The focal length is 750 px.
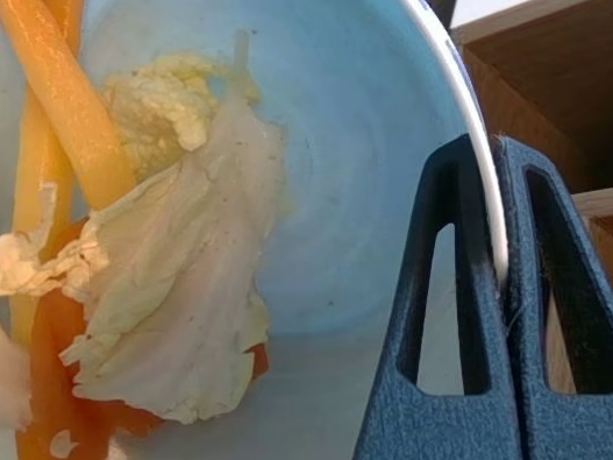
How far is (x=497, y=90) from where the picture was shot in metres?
0.64

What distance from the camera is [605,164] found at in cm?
70.1

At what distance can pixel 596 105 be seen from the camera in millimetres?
625

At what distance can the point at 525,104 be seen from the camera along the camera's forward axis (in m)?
0.65
